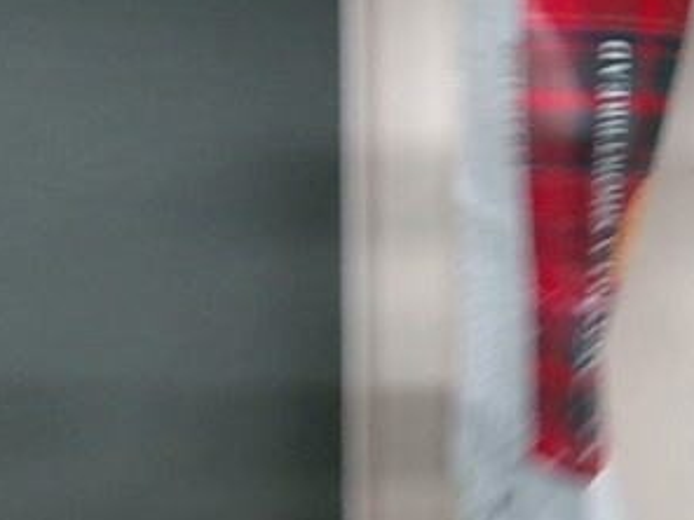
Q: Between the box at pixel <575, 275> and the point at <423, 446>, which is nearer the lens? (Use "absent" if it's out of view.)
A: The box at pixel <575, 275>
